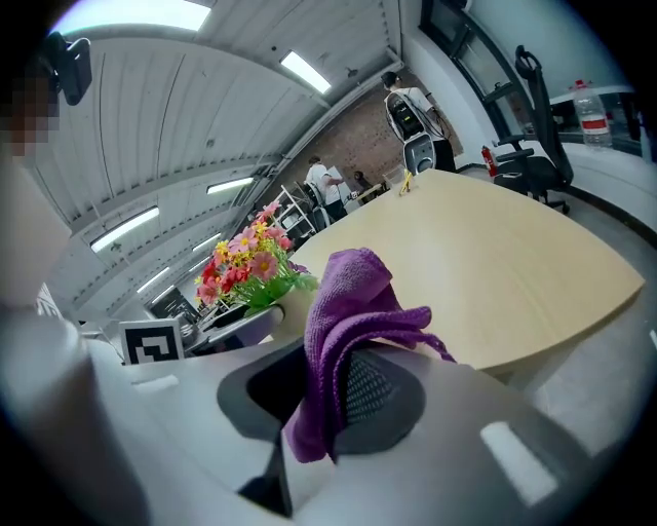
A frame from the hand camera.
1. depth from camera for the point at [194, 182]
2.18 m
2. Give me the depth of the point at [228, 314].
0.22 m
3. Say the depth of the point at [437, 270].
0.19 m
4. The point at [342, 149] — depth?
3.21 m
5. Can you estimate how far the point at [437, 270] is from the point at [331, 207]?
2.20 m
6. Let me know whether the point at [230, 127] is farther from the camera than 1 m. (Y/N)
Y
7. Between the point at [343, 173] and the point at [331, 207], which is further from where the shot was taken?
the point at [343, 173]
